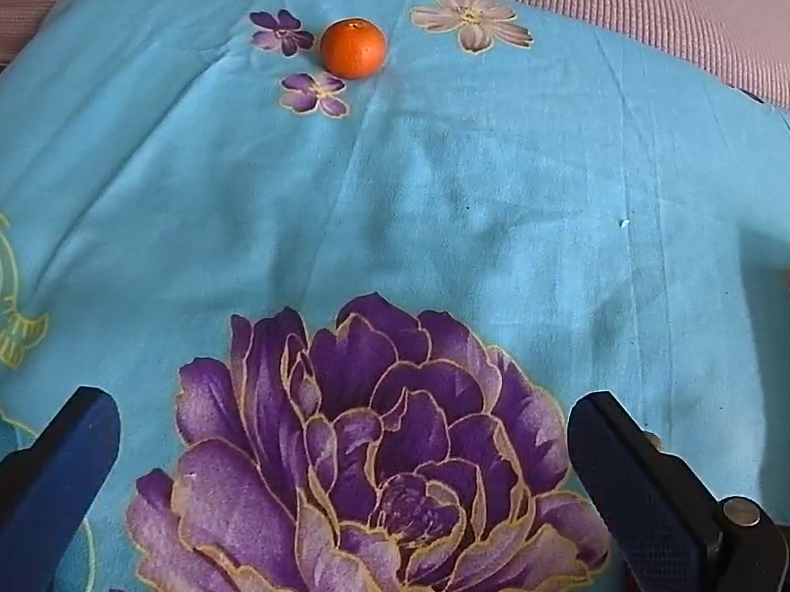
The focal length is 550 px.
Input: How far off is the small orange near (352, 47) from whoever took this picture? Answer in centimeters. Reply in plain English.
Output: Estimated at 30.9 centimetres.
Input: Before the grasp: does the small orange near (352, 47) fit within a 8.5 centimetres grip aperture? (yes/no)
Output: yes
